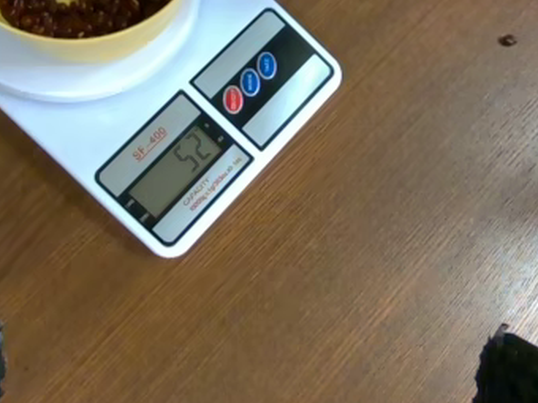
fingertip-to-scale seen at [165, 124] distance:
7.8 in.
